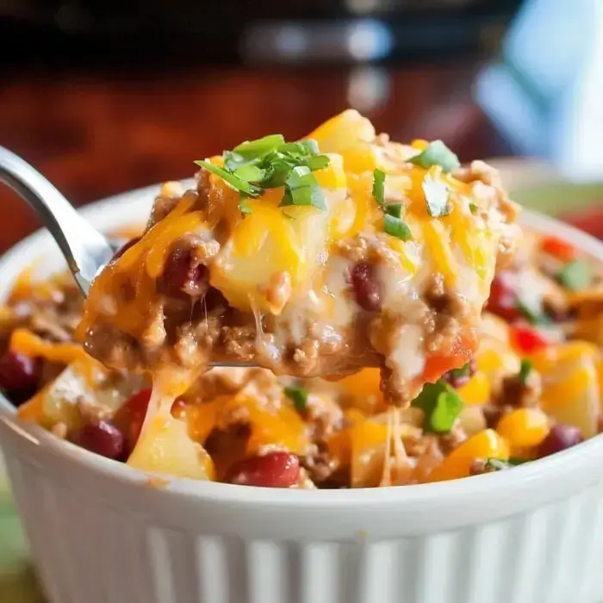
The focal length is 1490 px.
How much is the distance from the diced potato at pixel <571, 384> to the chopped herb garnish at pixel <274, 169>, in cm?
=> Estimated: 7.8 cm.
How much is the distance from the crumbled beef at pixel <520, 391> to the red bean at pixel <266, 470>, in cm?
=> Estimated: 6.0 cm.
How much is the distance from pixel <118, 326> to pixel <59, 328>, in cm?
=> Estimated: 5.3 cm.
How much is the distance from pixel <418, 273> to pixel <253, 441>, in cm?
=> Estimated: 4.5 cm.
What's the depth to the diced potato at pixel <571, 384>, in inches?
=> Somewhere near 11.6 in.
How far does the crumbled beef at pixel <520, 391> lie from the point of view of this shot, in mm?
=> Around 296 mm.
